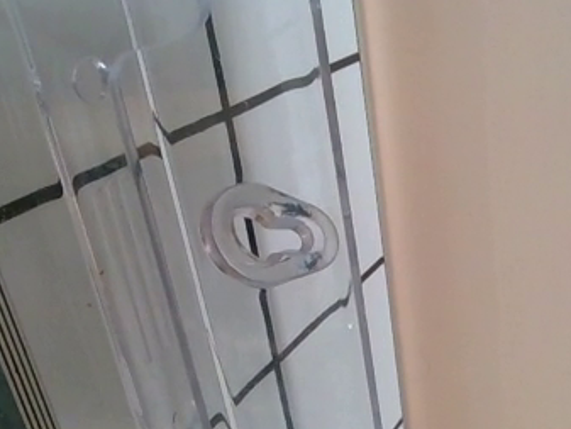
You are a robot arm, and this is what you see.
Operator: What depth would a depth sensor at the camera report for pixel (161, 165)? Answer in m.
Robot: Approximately 0.205 m
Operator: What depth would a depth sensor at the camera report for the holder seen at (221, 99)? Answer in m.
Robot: Approximately 0.228 m
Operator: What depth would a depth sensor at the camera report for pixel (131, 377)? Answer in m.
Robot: Approximately 0.196 m
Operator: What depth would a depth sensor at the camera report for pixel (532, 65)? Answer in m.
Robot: Approximately 0.303 m
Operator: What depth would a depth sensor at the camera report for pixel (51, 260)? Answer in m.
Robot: Approximately 0.171 m
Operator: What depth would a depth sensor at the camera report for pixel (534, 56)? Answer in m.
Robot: Approximately 0.301 m
